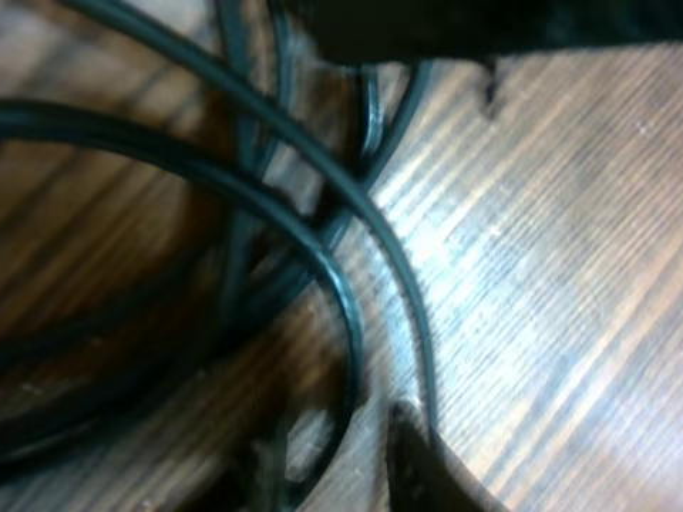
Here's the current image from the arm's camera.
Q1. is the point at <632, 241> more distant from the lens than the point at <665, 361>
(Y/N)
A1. N

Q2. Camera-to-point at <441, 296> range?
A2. 0.100m

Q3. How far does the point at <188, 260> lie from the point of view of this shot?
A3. 0.078m

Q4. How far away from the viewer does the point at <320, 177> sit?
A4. 0.081m

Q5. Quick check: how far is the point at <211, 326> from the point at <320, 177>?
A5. 0.033m

